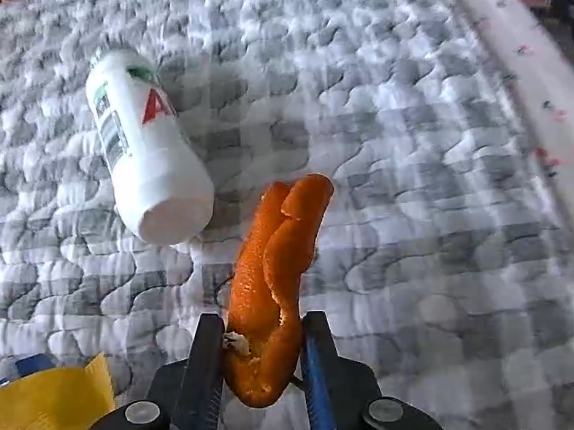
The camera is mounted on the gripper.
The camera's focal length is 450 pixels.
If the bottle located at column 165, row 195 were pushed to the left in the image, would it end up nearer the photo's centre? Answer in JSON. -> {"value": "no"}
Using clock directions with 12 straight ahead, is the bottle located at column 165, row 195 nearer 9 o'clock or 3 o'clock for someone in front of the camera facing it? Answer in JSON. -> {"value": "3 o'clock"}
